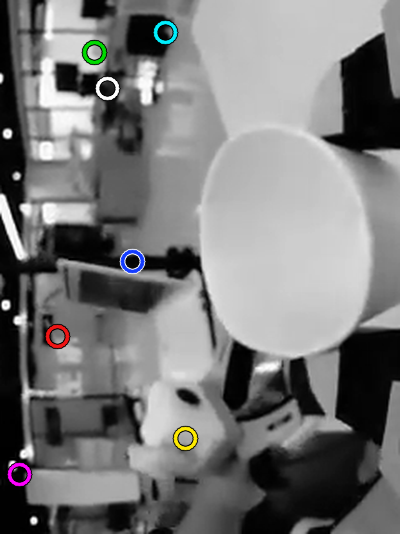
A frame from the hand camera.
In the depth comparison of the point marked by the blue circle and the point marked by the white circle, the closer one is the point marked by the blue circle.
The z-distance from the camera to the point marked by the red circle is 5.82m.
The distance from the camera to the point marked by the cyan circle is 3.70m.
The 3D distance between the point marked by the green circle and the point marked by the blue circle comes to 5.43m.
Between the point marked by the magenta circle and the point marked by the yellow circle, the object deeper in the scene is the point marked by the magenta circle.
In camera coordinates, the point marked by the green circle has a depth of 4.72m.
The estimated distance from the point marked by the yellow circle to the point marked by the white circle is 5.55m.
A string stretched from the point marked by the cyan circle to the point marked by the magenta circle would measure 7.63m.
